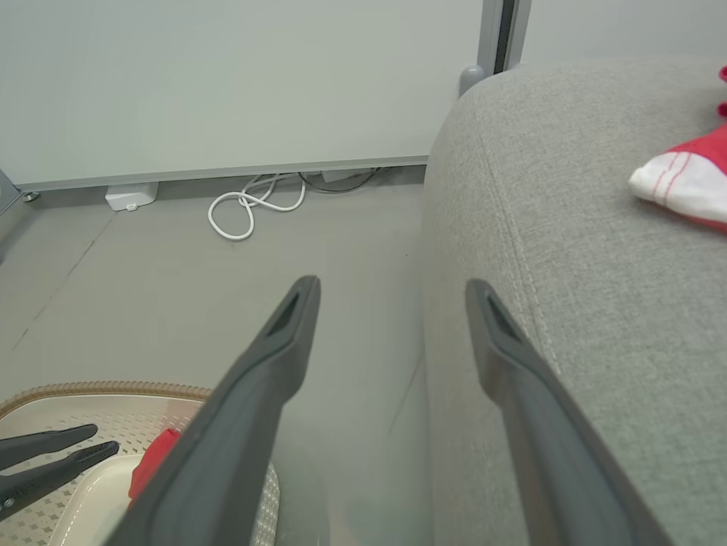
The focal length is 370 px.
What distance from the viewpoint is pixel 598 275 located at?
0.502 feet

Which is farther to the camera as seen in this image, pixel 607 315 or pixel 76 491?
pixel 76 491

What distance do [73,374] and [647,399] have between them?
70.6cm

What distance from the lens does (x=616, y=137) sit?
20.6cm

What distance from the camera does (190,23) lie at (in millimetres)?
566

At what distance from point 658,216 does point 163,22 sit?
27.31 inches

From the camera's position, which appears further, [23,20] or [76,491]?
[23,20]

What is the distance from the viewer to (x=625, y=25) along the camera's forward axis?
521mm

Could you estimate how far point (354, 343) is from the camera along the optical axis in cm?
55.5

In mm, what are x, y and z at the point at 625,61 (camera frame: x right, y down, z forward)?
(222, -181, 288)

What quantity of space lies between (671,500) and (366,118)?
67.3 cm

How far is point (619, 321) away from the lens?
13.8cm

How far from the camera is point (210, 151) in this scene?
0.732m

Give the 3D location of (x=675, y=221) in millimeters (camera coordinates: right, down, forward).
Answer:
(142, -24, 154)

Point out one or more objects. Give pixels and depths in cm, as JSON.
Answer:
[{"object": "basket", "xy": [104, 393], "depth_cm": 37.7}, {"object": "grey seat", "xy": [672, 341], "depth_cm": 12.5}]

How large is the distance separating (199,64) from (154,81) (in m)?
0.089

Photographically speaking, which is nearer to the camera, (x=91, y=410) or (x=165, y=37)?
(x=91, y=410)

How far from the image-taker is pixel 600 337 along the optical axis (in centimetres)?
13.8
